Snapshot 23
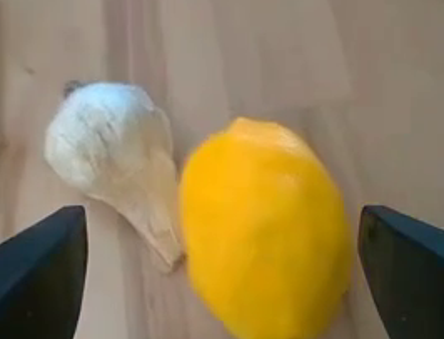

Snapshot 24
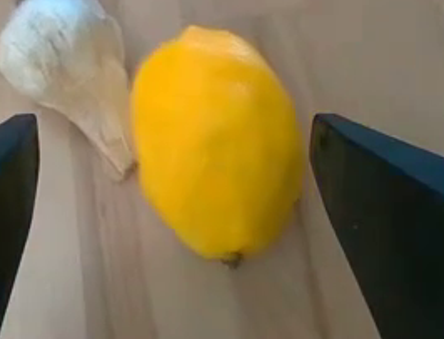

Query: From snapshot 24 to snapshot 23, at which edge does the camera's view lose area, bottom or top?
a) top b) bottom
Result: b)
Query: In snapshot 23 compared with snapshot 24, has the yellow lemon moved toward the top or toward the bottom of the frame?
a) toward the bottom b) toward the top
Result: a)
